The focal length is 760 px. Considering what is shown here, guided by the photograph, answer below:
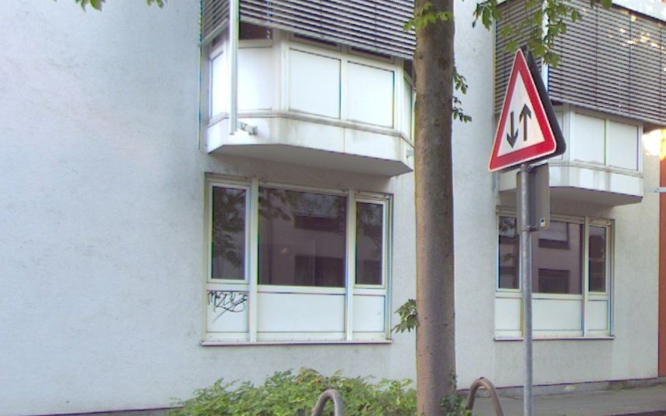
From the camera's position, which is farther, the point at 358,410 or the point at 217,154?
the point at 217,154

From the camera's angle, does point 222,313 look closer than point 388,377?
No

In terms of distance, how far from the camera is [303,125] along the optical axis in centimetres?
980

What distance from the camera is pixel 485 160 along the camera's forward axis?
5322mm

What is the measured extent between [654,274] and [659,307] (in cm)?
64

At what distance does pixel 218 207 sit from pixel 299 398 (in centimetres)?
910

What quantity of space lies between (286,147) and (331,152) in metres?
0.57

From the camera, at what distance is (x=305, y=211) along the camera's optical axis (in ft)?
49.4

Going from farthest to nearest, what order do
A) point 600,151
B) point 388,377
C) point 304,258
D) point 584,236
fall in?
point 584,236 → point 304,258 → point 600,151 → point 388,377

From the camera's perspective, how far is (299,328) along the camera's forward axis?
1087cm

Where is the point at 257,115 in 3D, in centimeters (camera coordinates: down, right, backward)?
(-104, -86, -973)

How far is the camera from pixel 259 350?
34.4 feet

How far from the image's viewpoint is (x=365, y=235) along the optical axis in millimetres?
14122

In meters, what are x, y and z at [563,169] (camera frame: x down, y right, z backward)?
(-0.62, 3.56, -11.63)

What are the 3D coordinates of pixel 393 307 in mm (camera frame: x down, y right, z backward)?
(629, 392, -5060)

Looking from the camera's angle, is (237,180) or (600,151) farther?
(600,151)

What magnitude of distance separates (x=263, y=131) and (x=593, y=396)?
6333 mm

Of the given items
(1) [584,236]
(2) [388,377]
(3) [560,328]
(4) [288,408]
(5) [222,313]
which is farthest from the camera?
(1) [584,236]

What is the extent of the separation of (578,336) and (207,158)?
22.8ft

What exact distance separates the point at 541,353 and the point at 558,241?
404cm

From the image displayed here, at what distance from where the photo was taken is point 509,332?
1234 cm

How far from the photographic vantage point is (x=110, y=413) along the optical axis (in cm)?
963

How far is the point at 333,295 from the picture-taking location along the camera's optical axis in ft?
36.6
